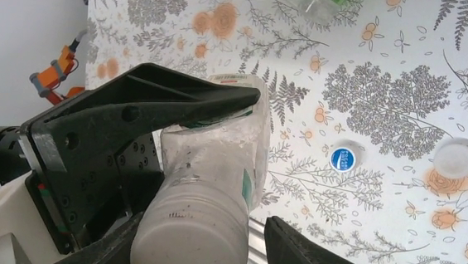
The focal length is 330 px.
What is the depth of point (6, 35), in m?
0.632
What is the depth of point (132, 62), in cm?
59.6
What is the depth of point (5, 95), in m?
0.666
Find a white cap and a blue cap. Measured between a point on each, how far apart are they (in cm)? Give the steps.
White cap: at (453, 157), depth ≈ 30.3 cm
Blue cap: at (343, 158), depth ≈ 35.7 cm
Gap in the image plane ≈ 8.3 cm
Depth gap = 35.7 - 30.3 = 5.4 cm
Total distance = √(gap in the image plane² + depth gap²) = √(8.3² + 5.4²) = 9.9 cm
